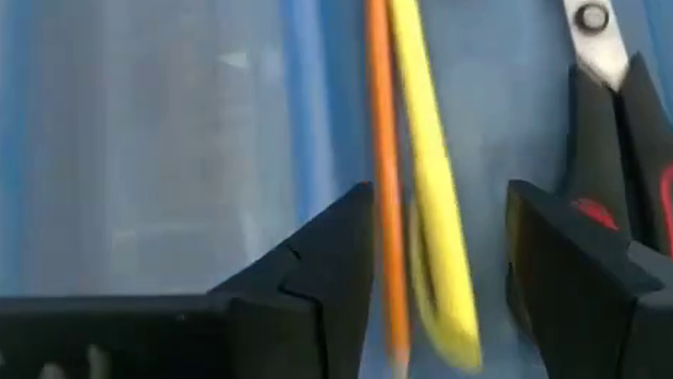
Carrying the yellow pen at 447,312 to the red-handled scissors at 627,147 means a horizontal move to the right in the frame.
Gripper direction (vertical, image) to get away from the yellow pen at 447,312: up.
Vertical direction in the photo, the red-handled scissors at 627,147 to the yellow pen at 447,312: down.
